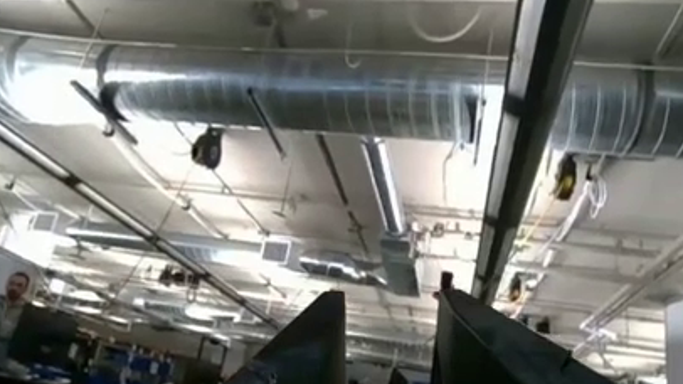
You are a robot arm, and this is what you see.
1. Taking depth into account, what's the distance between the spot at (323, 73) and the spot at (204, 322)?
In the real scene, the spot at (323, 73) and the spot at (204, 322) are separated by 365.2 centimetres, point to point.
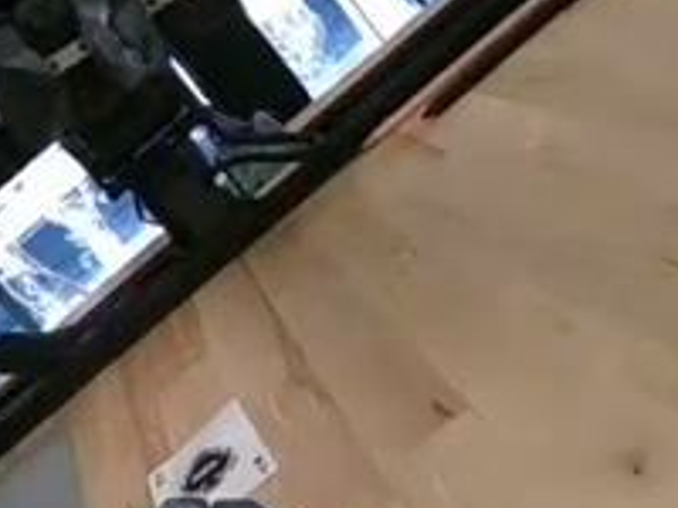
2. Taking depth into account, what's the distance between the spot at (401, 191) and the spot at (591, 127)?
In the real scene, the spot at (401, 191) and the spot at (591, 127) are separated by 12.9 centimetres, point to point.
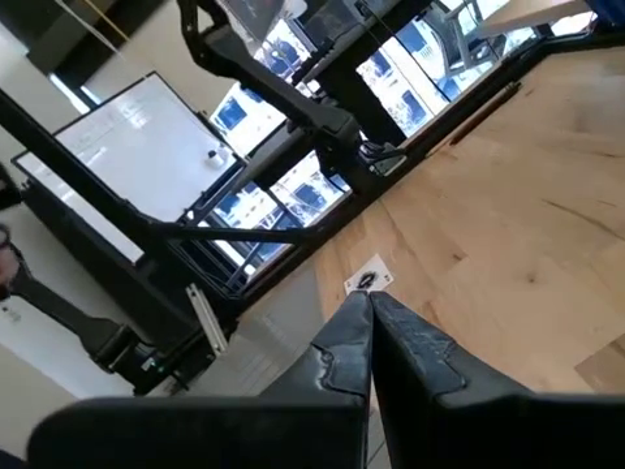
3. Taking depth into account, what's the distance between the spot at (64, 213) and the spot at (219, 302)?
In the real scene, the spot at (64, 213) and the spot at (219, 302) are separated by 221.2 centimetres, point to point.
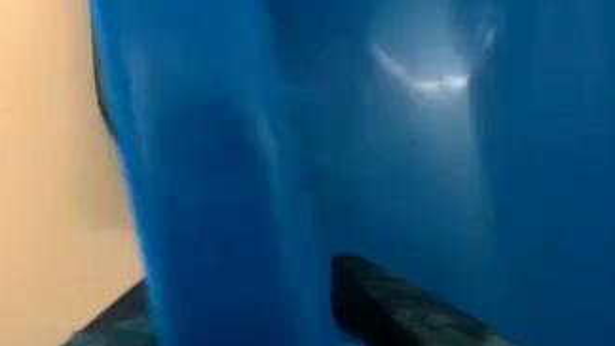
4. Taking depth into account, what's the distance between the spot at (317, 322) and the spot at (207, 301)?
In the real scene, the spot at (317, 322) and the spot at (207, 301) are separated by 1.4 centimetres, point to point.
